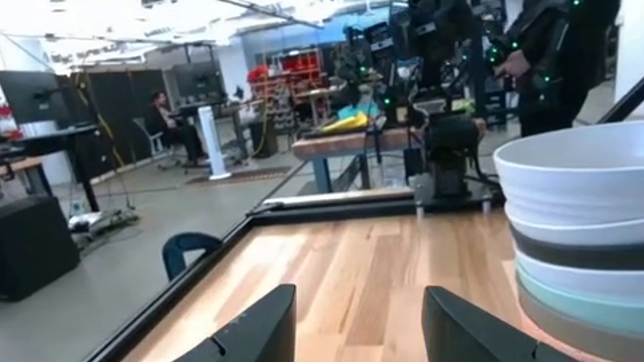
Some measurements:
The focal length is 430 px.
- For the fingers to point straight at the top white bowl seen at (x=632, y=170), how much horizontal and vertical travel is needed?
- 132 mm to the right, 14 mm up
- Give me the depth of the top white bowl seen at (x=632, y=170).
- 200 mm
